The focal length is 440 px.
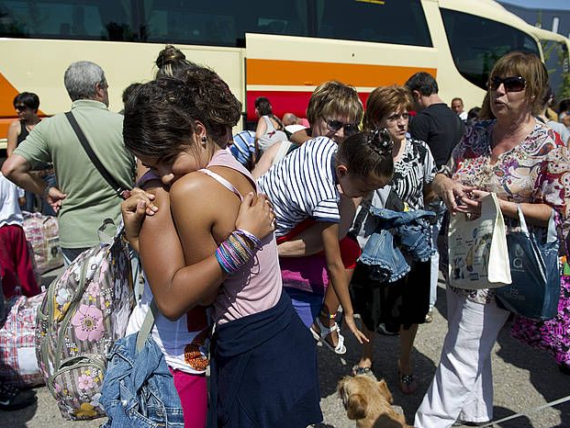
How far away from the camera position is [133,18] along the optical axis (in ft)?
19.8

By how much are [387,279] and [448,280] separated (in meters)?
0.35

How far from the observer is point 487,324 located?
232 centimetres

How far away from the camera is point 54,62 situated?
5.57 meters

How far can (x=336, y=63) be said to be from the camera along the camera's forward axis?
281 inches

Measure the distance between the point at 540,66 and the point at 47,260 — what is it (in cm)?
473

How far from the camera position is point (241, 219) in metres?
1.26

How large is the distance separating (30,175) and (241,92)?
441 centimetres

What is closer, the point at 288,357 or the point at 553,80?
the point at 288,357

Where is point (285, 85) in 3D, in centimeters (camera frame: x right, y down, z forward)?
(1, -200, 682)

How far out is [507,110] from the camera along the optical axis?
216 cm

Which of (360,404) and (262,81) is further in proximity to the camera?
(262,81)

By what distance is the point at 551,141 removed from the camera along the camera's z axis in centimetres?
210

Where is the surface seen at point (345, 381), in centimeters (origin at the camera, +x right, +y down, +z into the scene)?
(33, 93, 243)

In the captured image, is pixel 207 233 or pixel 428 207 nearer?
pixel 207 233

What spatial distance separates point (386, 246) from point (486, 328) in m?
0.67

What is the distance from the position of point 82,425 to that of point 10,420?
1.62ft

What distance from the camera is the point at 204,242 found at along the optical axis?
4.11 feet

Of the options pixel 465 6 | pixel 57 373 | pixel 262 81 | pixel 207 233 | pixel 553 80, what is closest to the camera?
pixel 207 233

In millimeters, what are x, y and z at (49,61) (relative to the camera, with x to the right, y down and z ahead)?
(-3022, -1946, 5533)

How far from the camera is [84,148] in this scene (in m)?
2.64

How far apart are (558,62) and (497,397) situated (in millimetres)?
13956

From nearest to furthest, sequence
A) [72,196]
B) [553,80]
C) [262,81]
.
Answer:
[72,196], [262,81], [553,80]
